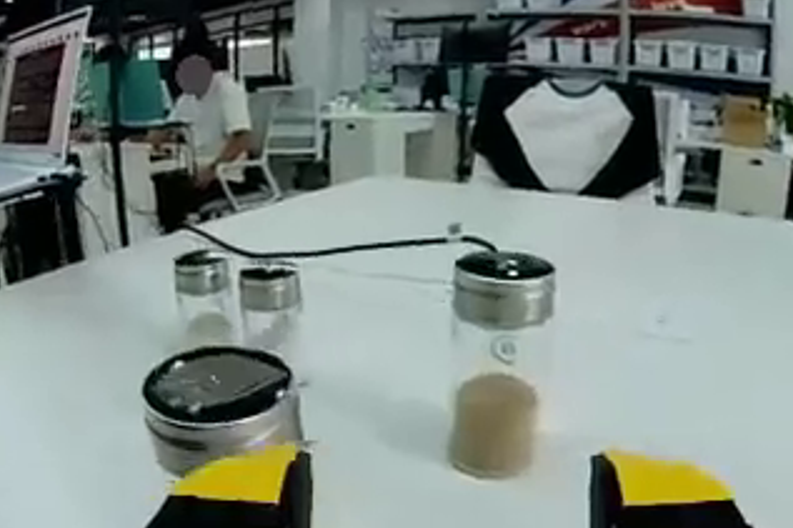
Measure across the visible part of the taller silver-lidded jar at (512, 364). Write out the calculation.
Physical span: about 5.1 cm
Edge pixels: (453, 363), (548, 366)
Apparent span = sqrt((548 - 453)^2 + (366 - 363)^2) = 95 px
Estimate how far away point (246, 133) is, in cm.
237.2
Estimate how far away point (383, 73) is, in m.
5.934
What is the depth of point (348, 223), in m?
0.825
